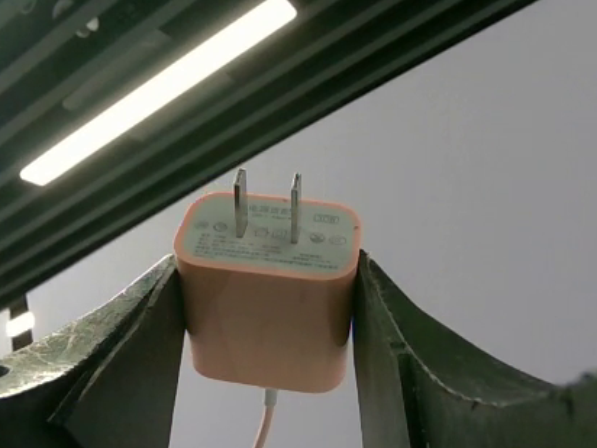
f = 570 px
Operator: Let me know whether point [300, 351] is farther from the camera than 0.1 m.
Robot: Yes
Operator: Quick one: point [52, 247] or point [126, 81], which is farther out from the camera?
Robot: Point [52, 247]
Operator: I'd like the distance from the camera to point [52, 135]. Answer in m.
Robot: 2.03 m
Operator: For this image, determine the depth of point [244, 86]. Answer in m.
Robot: 1.94 m
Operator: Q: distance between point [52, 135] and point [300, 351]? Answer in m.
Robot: 2.12 m
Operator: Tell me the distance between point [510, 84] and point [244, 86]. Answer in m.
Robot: 1.47 m
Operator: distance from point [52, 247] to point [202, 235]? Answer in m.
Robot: 3.03 m
